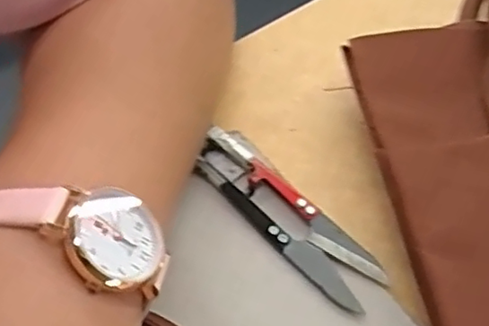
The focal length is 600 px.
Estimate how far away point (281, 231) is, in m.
0.24
